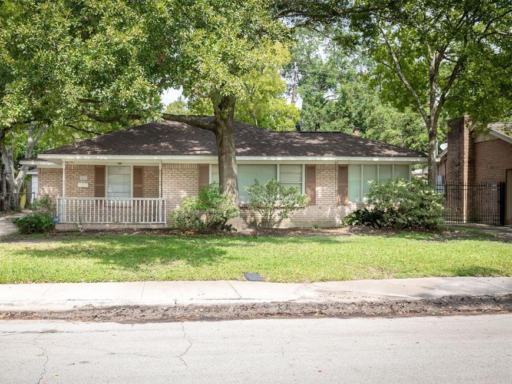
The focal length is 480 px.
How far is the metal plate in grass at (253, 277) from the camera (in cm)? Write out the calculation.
Endpoints: (244, 276), (261, 277)
Real size ≈ 33.4 cm
Apparent size = sqrt((261 - 244)^2 + (277 - 276)^2) = 17 px
Depth = focal length * real size / apparent size = 480 * 33.4 / 17 = 943.1 cm
